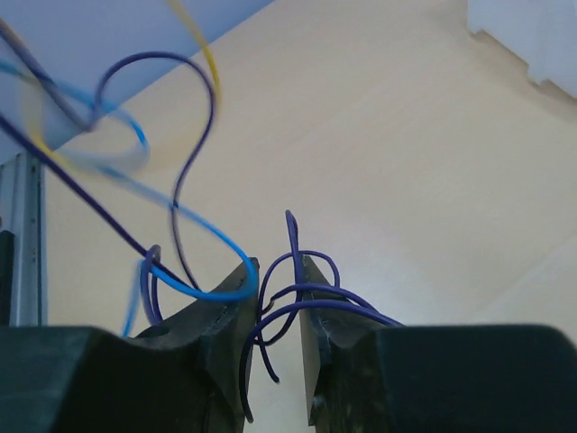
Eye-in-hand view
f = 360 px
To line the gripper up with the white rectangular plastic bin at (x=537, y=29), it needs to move 175 mm right.
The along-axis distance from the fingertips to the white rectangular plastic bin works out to 172 mm.
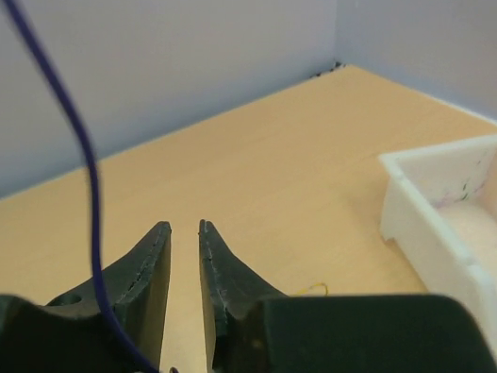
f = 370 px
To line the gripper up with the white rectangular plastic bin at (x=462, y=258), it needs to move 182 mm right.
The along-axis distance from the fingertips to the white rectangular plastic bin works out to 37 mm.
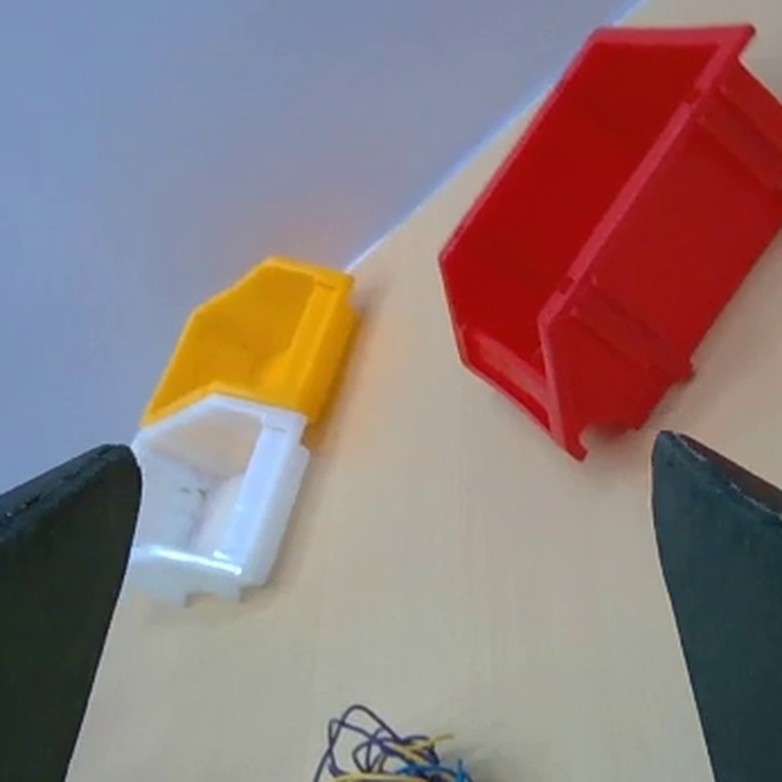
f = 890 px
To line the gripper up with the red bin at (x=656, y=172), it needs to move 96 mm right.
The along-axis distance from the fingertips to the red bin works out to 189 mm.
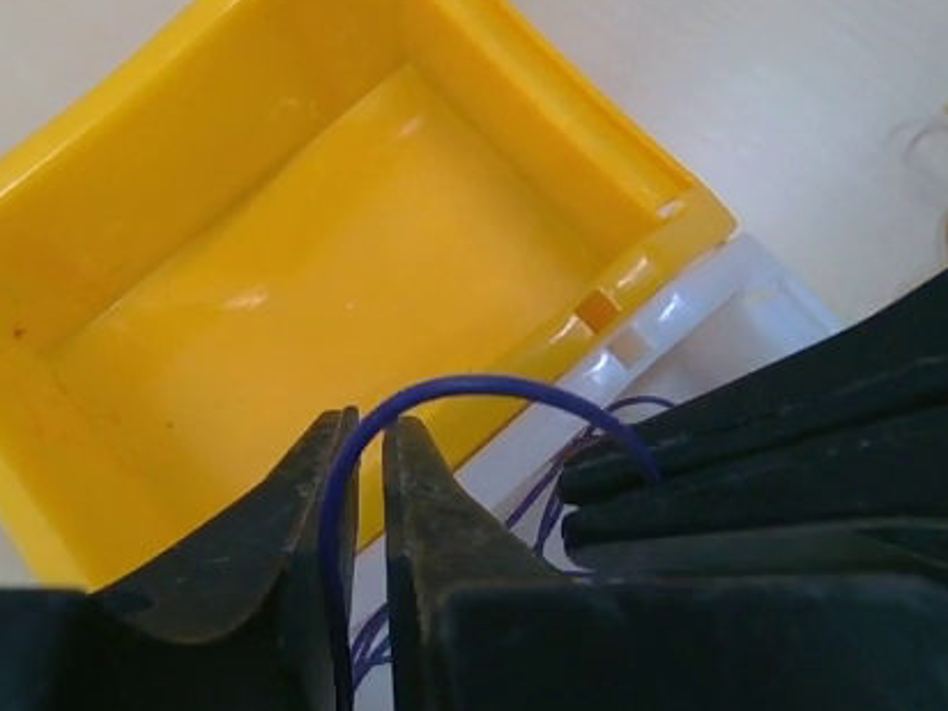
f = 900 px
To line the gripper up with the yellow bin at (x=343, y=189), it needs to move 12 mm left.
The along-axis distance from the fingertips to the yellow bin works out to 123 mm.
